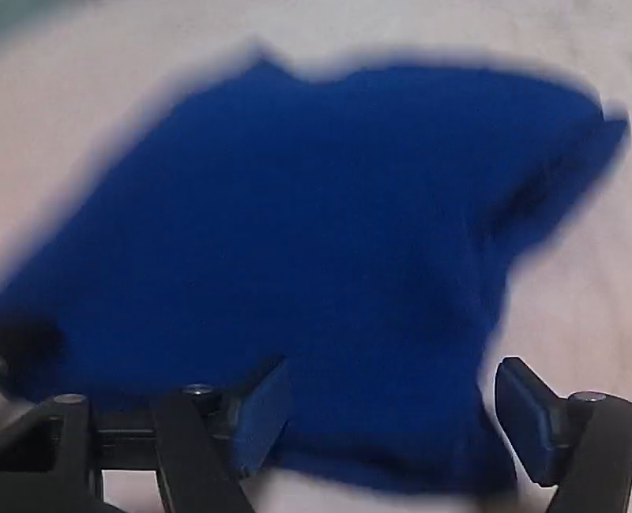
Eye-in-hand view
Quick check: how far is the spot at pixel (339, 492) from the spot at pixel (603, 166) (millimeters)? Roughly 191 mm in a straight line.
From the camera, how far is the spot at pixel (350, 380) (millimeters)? It's 175 mm away.
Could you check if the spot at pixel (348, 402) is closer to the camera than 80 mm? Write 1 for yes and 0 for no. 0
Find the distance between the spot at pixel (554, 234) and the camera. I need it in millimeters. Its depth is about 238 mm.
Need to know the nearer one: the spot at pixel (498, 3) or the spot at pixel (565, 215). That would be the spot at pixel (565, 215).
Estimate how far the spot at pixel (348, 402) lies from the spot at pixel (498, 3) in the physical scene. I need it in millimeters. That's roughly 467 mm.
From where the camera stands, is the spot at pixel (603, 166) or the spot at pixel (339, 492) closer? The spot at pixel (339, 492), it seems.
